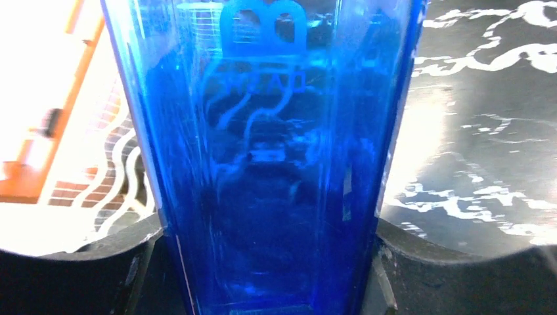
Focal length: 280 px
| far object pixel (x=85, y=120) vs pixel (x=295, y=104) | Pixel (x=85, y=120) |
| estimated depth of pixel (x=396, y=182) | 27.5cm |
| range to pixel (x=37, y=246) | 37.8cm |
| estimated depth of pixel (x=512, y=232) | 22.1cm |
